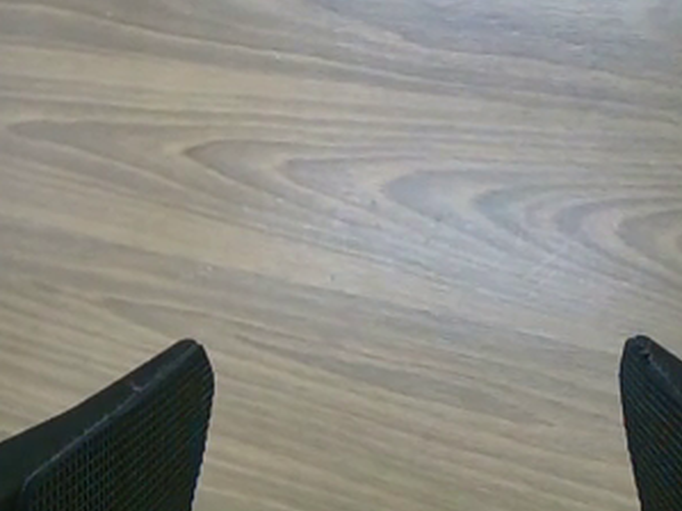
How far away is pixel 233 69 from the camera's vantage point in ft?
1.142

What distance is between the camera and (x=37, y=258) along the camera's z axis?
1.404 feet

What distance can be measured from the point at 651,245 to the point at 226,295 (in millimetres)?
175

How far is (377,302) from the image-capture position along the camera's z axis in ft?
1.111

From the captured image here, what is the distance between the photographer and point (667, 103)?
268mm

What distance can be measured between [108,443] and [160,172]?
27.7 cm

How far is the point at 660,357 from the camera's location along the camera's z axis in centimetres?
12.9

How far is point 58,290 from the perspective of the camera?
0.426 m

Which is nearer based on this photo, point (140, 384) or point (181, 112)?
point (140, 384)

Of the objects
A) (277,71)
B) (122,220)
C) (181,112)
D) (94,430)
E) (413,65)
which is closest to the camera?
(94,430)

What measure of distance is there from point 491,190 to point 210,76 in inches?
4.82

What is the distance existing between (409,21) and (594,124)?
0.074 metres

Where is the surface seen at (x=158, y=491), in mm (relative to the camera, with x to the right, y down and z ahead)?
(-25, 33, 129)

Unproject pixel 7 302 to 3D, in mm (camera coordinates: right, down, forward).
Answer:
(-156, 22, 445)

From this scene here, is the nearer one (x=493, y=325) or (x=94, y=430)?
(x=94, y=430)

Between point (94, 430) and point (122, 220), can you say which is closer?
point (94, 430)

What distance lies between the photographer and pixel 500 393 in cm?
32.1

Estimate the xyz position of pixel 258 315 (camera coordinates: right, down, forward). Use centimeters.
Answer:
(-3.2, 2.4, 36.9)

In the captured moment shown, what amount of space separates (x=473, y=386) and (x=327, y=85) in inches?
4.81

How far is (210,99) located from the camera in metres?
0.357

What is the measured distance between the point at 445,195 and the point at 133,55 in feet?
0.479

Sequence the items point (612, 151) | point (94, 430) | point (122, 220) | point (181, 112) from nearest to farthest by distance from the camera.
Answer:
point (94, 430) → point (612, 151) → point (181, 112) → point (122, 220)

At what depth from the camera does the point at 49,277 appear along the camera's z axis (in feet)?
1.402
